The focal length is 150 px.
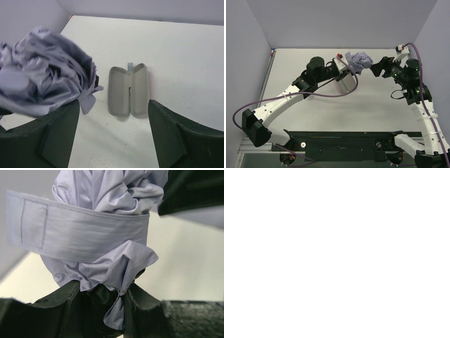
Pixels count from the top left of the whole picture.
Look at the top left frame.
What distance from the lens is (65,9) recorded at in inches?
35.89

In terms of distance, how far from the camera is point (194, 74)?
48.3cm

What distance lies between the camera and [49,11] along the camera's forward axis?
853 millimetres

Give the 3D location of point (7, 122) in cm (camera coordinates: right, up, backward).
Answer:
(-48.7, -17.8, -72.0)

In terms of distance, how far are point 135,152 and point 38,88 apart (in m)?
0.41

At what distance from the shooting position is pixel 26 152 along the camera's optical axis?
62mm

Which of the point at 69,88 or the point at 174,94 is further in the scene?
the point at 174,94

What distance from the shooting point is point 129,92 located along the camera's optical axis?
54.5cm

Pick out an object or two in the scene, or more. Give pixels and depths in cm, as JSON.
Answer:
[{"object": "desk", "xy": [196, 70], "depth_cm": 48.7}]

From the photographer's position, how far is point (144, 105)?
19.75 inches

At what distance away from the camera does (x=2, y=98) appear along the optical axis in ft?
0.34

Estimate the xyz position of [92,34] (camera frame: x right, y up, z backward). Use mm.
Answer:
(-98, 254, -775)

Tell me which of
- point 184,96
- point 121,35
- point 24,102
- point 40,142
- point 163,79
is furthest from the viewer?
point 121,35

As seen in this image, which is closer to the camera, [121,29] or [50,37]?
[50,37]

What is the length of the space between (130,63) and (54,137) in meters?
0.51

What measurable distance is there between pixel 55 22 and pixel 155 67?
0.68 m

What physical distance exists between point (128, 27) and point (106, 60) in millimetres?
190

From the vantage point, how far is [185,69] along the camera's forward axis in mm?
503
